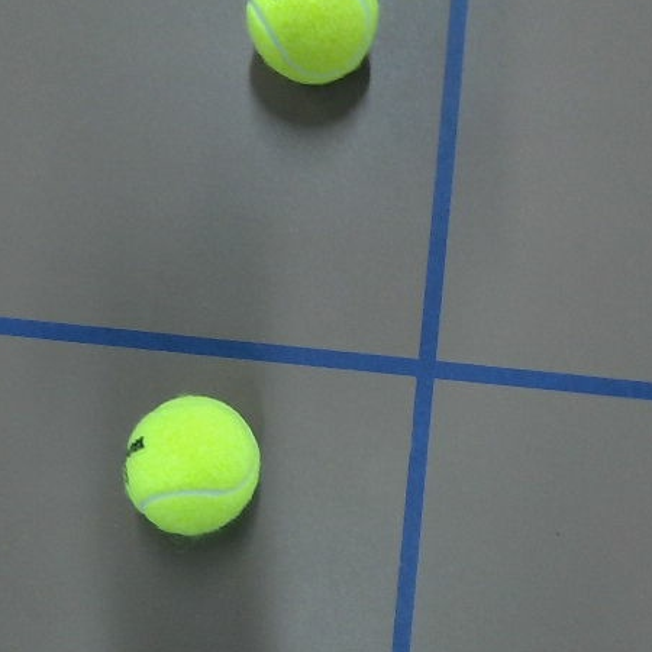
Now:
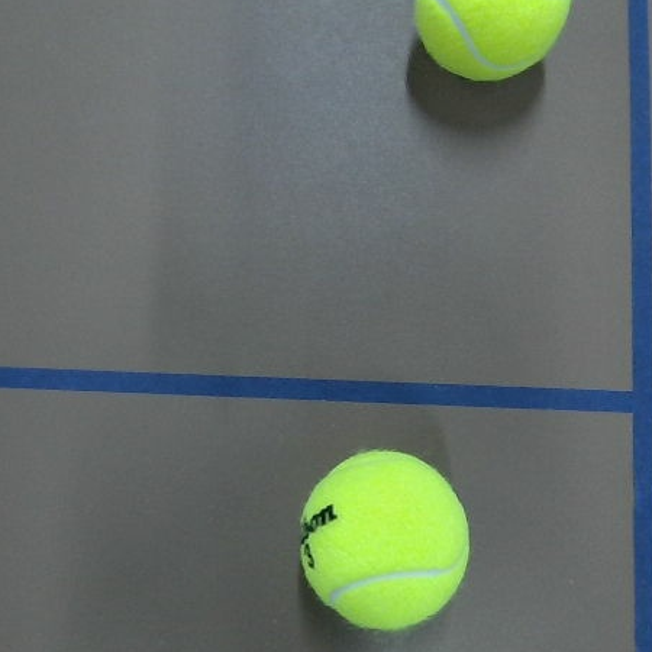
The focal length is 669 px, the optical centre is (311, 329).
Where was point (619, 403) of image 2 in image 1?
[406, 368]
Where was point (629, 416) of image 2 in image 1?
[413, 379]
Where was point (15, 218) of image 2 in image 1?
out of view
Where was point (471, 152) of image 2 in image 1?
[302, 145]
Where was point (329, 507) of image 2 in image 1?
[141, 439]
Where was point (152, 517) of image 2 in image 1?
[17, 441]
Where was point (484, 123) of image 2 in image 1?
[315, 120]
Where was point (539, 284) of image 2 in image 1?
[350, 263]
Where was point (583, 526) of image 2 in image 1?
[368, 463]
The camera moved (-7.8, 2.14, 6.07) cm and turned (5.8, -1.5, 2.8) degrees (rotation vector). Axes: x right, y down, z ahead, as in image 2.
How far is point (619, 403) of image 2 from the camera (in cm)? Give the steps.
In image 1: (406, 368)
Lens distortion: small
With the camera's turn undone = (406, 368) rotated by (-5.8, 1.5, -2.8) degrees = (429, 432)
Parallax in x = 429 - 619 = -190 px
Pixels from centre = 429 - 311 = 118 px
Depth = (focal length * move right - pixels from centre * move ahead) / parallax = (669 * (-7.8) - 118 * 6.07) / (-190) = (-5218.2 - 716.26) / (-190) = -5934.46 / (-190) = 31.2 cm
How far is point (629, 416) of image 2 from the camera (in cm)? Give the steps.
In image 1: (413, 379)
Lens distortion: small
With the camera's turn undone = (413, 379) rotated by (-5.8, 1.5, -2.8) degrees = (436, 443)
Parallax in x = 436 - 629 = -193 px
Pixels from centre = 436 - 311 = 125 px
Depth = (focal length * move right - pixels from centre * move ahead) / parallax = (669 * (-7.8) - 125 * 6.07) / (-193) = (-5218.2 - 758.75) / (-193) = -5976.95 / (-193) = 31.0 cm
